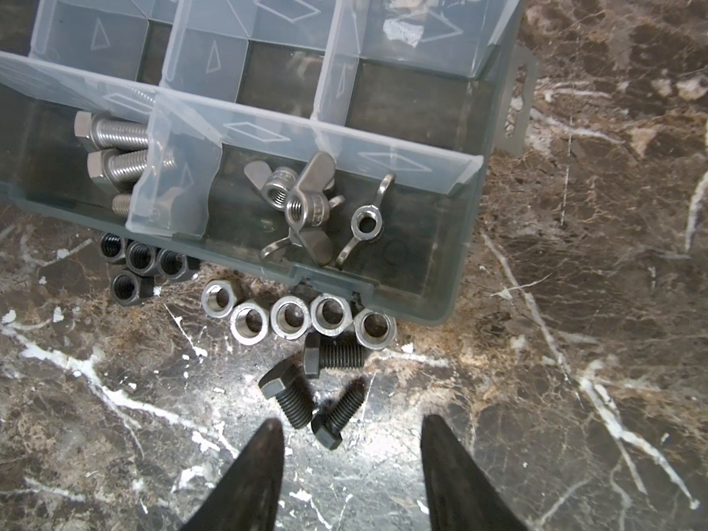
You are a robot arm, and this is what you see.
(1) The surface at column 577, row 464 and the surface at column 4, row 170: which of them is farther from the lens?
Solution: the surface at column 4, row 170
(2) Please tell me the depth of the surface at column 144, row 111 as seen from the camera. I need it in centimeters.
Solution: approximately 16.5 cm
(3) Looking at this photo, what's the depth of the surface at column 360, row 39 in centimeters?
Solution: approximately 16.7 cm
